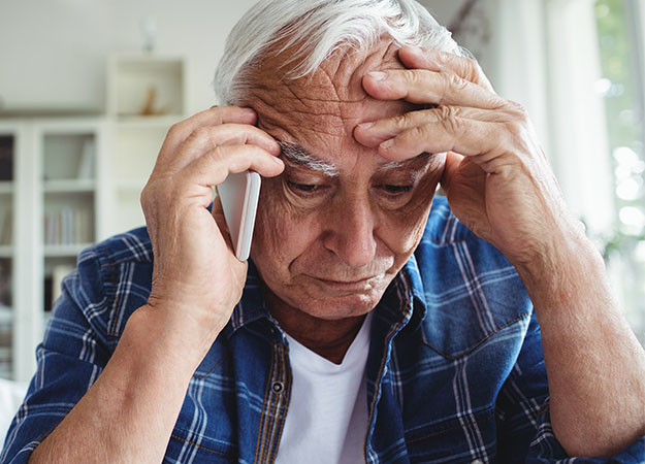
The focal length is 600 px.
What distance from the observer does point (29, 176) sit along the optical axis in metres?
4.19

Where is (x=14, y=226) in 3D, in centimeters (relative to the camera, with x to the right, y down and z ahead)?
(-211, -4, 414)

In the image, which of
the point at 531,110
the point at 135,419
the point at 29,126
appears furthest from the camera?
the point at 29,126

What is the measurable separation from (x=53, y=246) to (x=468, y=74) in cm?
390

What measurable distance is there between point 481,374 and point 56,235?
3.84 m

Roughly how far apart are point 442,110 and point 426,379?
1.57 feet

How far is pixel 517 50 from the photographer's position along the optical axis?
9.85 ft

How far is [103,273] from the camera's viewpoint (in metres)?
1.10

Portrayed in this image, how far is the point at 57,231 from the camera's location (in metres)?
4.20

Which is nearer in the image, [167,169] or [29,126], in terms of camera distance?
[167,169]

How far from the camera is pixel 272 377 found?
1060 millimetres

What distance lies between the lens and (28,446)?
855 mm

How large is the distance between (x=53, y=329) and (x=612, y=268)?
90.8 inches

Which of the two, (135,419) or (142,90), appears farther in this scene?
(142,90)

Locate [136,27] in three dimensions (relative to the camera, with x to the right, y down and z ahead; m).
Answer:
(-1.43, -1.58, 4.66)

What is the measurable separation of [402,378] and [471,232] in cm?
32

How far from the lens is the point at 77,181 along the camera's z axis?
13.8 ft

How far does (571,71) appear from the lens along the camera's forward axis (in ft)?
9.61

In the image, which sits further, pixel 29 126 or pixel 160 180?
pixel 29 126

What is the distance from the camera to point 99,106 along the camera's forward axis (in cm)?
447

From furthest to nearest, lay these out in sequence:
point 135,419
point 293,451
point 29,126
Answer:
1. point 29,126
2. point 293,451
3. point 135,419

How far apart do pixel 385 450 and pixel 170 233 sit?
503 mm

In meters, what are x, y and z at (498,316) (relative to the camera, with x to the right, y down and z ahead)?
(0.31, 0.15, 1.05)
